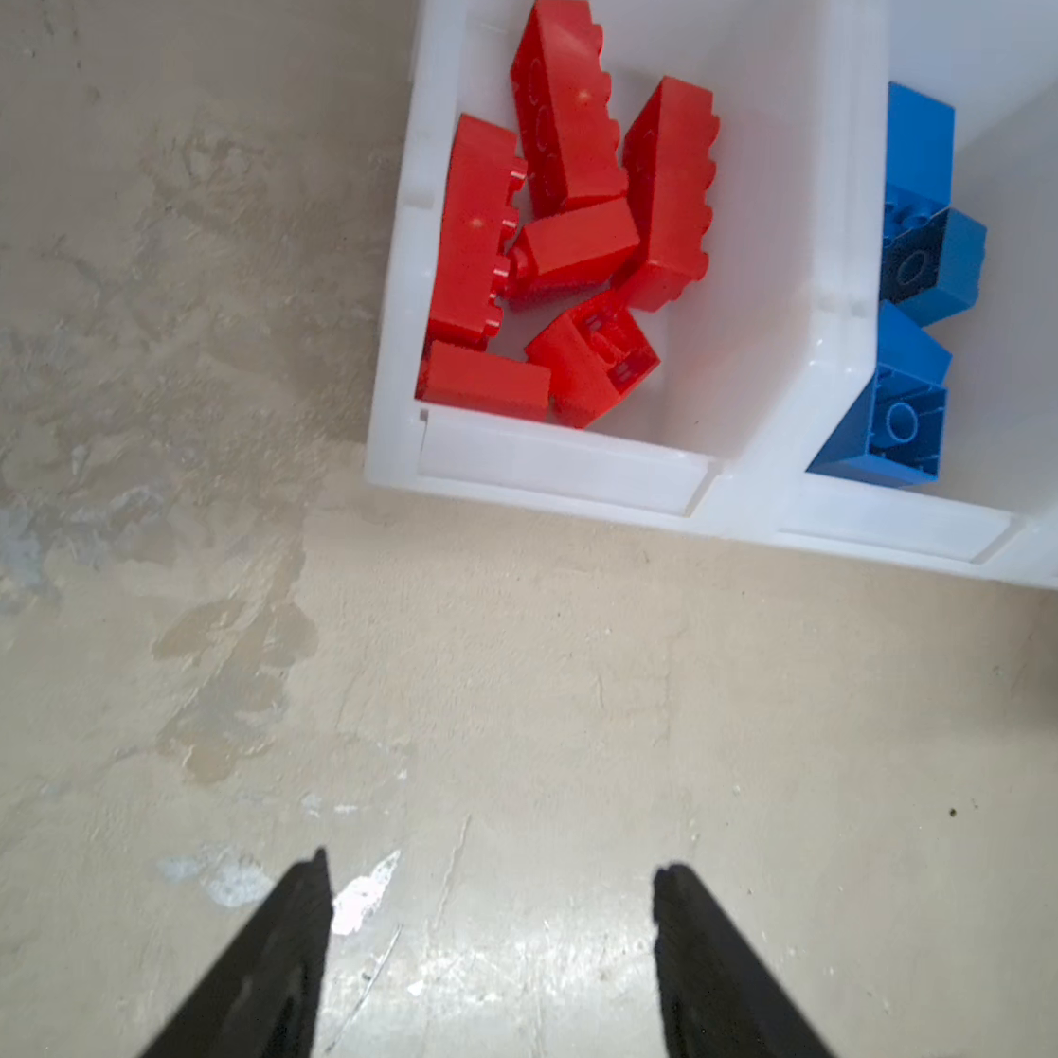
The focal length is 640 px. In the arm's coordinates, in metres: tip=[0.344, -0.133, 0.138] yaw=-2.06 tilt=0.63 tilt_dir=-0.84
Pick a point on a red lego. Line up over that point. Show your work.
Red lego: pixel (561, 86)
Where the gripper would land: (402, 751)
Offset right in the image ~ 0.043 m
Offset up in the image ~ 0.200 m
Image right, in the arm's axes = (cos(yaw), sin(yaw)) = (cos(-2.06), sin(-2.06)) = (-0.470, -0.883)
Image up, in the arm's axes = (-sin(yaw), cos(yaw)) = (0.883, -0.470)
Move = offset right * image right + offset up * image up = 0.043 * (-0.470, -0.883) + 0.200 * (0.883, -0.470) = (0.156, -0.132) m
New position = tip + move = (0.344, -0.133) + (0.156, -0.132) = (0.500, -0.265) m
Distance to move = sqrt(0.156**2 + (-0.132)**2) = 0.204 m
Lined up to begin with (within 0.02 m)? 0.204 >= 0.02, so no
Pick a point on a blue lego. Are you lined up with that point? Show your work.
Blue lego: pixel (921, 121)
Where the gripper would land: (402, 751)
Offset right in the image ~ 0.187 m
Offset up in the image ~ 0.214 m
Image right, in the arm's axes = (cos(yaw), sin(yaw)) = (cos(-2.06), sin(-2.06)) = (-0.470, -0.883)
Image up, in the arm's axes = (-sin(yaw), cos(yaw)) = (0.883, -0.470)
Move = offset right * image right + offset up * image up = 0.187 * (-0.470, -0.883) + 0.214 * (0.883, -0.470) = (0.101, -0.266) m
New position = tip + move = (0.344, -0.133) + (0.101, -0.266) = (0.445, -0.399) m
Distance to move = sqrt(0.101**2 + (-0.266)**2) = 0.285 m
Lined up (within 0.02 m)? 0.285 >= 0.02, so no
